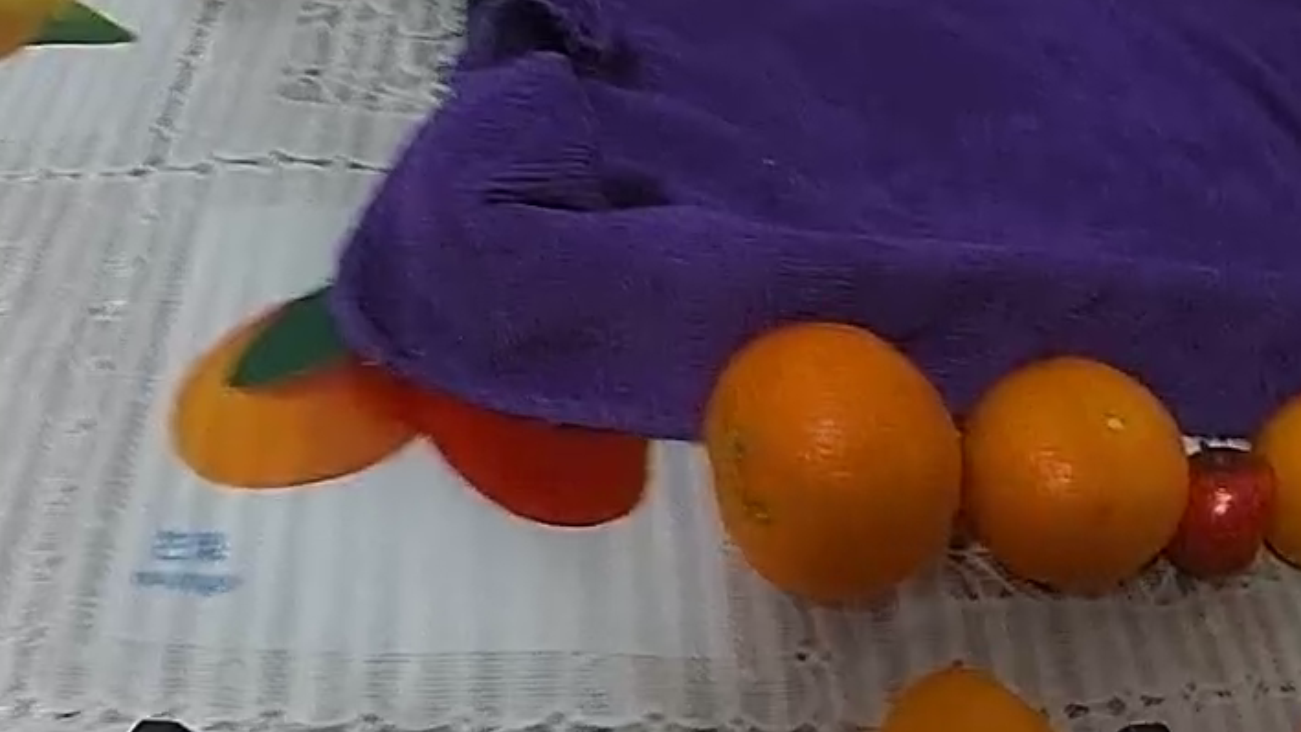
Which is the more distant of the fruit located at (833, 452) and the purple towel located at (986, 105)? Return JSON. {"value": "purple towel"}
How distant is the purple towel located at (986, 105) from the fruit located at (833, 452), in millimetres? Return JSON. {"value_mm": 155}
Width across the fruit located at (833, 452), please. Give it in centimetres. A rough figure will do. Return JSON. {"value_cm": 4}
